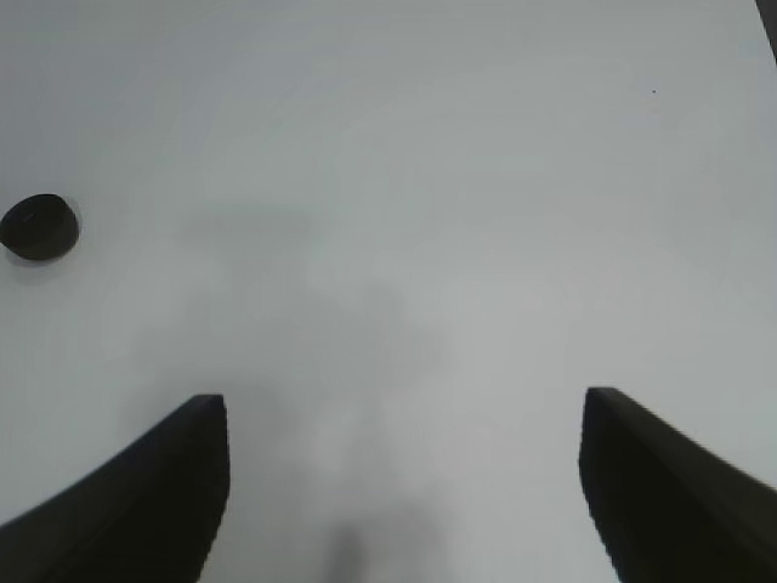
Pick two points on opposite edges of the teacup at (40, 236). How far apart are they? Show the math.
True size ≈ 4.3 cm
Edge pixels: (40, 194), (40, 261)
Apparent size = 261 − 194 = 67 px
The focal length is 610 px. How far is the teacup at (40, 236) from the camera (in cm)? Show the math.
Distance from the camera = focal length × true size ÷ apparent size = 610 × 4.3 ÷ 67 = 39.1 cm
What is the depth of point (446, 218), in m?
0.419
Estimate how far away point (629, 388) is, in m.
0.350
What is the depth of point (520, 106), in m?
0.472
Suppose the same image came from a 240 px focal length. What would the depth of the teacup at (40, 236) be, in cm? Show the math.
Distance from the camera = focal length × true size ÷ apparent size = 240 × 4.3 ÷ 67 = 15.4 cm
